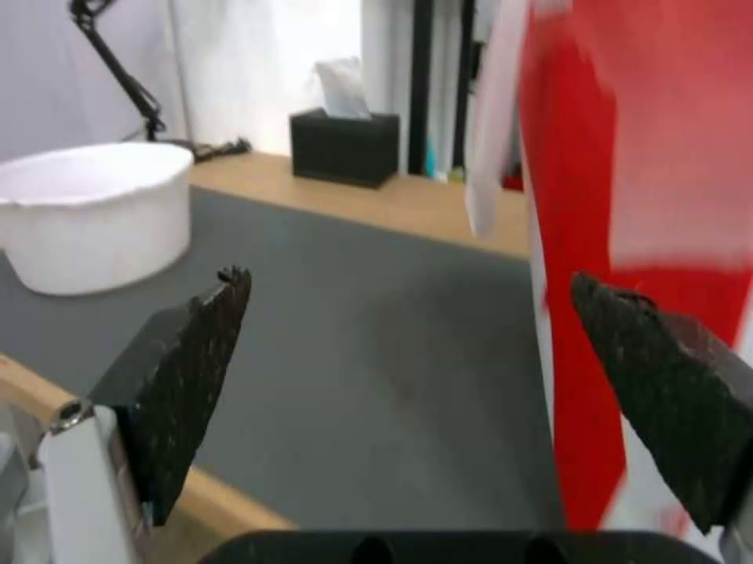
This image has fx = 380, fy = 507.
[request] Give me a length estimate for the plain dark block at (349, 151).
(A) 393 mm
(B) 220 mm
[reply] (B) 220 mm
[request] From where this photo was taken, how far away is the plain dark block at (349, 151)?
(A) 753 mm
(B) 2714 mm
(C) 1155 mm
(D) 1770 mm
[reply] (A) 753 mm
